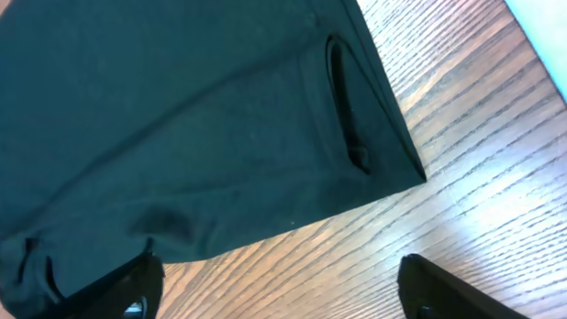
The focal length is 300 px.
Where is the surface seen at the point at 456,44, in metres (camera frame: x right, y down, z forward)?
(0.097, -0.065, 0.167)

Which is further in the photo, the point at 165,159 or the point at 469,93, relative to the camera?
the point at 165,159

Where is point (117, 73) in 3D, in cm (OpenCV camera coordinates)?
(-14.4, -7.4, 25.4)

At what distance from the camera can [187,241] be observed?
288mm

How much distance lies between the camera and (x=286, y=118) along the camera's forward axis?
0.21 metres

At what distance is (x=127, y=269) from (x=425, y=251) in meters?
0.20

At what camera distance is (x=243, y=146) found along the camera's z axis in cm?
23.5

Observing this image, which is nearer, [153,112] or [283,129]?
[283,129]

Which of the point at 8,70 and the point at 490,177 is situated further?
the point at 8,70

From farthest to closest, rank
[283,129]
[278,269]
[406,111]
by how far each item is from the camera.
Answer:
1. [278,269]
2. [283,129]
3. [406,111]

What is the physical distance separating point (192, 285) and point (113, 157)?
0.16 m

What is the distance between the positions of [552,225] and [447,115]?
0.09 m

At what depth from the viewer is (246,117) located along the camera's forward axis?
22.6cm

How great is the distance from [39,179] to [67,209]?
1.91 inches

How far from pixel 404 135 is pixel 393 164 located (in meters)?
0.02

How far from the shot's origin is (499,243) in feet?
0.64

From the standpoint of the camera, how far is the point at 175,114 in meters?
0.25

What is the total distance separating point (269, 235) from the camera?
0.26 m

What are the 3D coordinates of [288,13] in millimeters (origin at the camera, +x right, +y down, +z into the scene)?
(3, -94, 191)

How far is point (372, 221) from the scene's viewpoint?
0.22 m

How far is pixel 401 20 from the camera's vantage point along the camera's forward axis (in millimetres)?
172

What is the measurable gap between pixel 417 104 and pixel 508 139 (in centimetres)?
5.4

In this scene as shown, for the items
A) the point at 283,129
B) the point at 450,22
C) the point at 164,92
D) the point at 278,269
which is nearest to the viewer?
the point at 450,22
